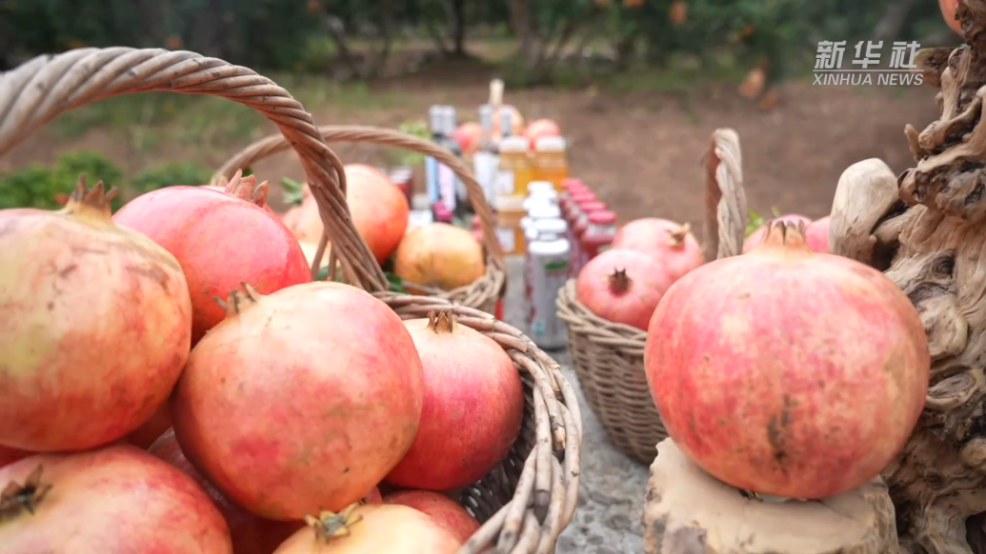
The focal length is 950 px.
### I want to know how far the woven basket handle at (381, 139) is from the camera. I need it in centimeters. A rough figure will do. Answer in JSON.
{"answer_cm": 105}

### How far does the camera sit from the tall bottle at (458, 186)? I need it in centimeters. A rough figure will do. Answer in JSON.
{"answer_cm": 185}

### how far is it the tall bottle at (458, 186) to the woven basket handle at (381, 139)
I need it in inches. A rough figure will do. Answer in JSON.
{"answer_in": 31}

